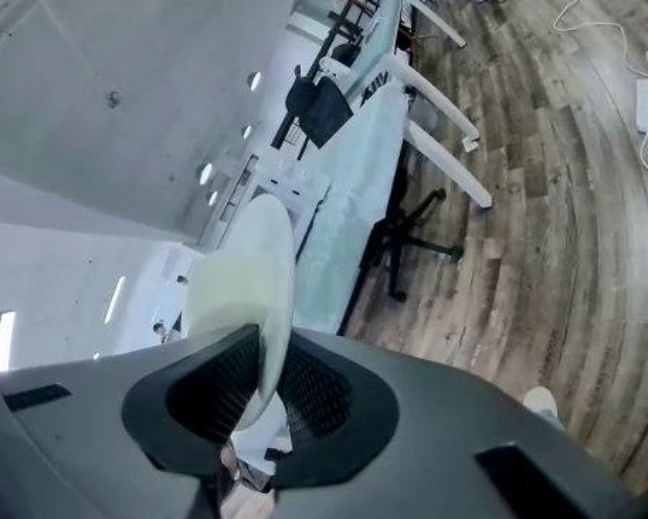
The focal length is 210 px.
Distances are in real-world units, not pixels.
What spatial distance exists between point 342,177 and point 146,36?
351.8cm

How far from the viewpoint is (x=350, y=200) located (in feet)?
1.791

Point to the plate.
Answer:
(243,258)

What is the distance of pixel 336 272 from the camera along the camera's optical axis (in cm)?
54.0

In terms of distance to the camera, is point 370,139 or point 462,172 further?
point 462,172

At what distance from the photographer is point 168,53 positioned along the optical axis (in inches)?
66.92

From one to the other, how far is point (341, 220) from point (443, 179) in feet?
3.298

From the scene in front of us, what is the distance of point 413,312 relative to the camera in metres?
1.120

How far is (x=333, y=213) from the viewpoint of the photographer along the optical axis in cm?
58.3

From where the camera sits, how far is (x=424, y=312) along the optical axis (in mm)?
1061

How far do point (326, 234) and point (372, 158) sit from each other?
0.824 ft

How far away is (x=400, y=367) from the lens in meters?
0.076

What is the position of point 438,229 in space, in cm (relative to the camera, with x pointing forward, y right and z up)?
(114.5, 62.9, 14.6)

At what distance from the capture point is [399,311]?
1201 mm

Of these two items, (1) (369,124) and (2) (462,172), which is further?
(2) (462,172)

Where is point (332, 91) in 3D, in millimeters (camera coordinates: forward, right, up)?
(754, 71, 705)

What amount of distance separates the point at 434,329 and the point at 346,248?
0.717 meters

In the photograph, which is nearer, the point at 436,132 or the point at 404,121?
the point at 404,121
